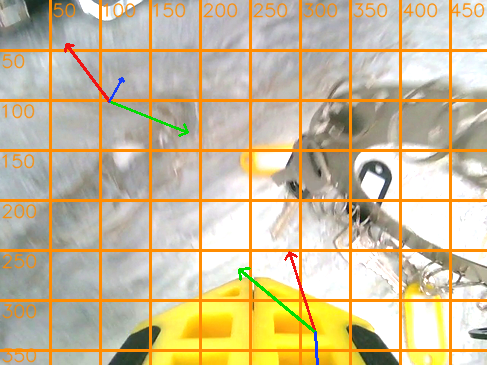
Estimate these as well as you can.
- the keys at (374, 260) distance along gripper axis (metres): 0.082
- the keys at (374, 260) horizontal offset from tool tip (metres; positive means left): -0.079
